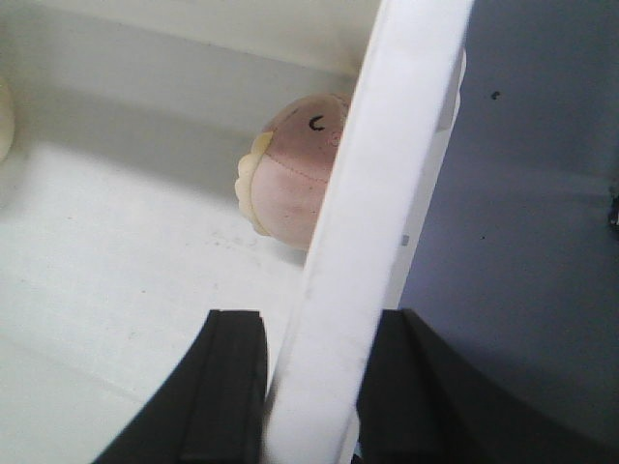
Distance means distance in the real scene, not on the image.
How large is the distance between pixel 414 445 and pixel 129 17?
361mm

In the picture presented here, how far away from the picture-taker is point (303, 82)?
12.67 inches

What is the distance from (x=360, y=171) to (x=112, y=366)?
30.8cm

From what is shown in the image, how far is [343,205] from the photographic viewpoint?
90mm

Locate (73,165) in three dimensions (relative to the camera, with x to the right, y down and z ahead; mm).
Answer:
(-177, -38, 362)

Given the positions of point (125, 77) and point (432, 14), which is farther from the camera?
point (125, 77)

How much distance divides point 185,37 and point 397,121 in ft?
0.981

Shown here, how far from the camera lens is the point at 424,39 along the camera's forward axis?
0.089 meters

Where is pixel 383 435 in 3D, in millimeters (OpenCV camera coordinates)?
(12, 35, 76)

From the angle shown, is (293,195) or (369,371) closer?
(369,371)

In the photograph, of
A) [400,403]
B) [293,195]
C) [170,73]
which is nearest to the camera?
[400,403]

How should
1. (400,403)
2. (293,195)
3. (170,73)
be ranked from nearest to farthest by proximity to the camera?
(400,403) → (293,195) → (170,73)

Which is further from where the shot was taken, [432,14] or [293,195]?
[293,195]

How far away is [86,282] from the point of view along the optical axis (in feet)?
1.146

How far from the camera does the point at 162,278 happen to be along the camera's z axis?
33.7 centimetres

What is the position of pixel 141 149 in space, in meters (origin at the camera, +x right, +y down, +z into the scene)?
(-0.122, -0.049, 0.350)

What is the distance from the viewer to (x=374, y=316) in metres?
0.088

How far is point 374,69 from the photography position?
0.297 feet

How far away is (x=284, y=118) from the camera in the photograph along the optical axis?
255mm

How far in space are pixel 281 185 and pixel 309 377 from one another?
0.173 m

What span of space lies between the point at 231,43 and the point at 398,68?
0.264 metres

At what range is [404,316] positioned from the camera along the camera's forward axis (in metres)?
0.105

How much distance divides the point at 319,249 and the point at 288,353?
0.066 feet
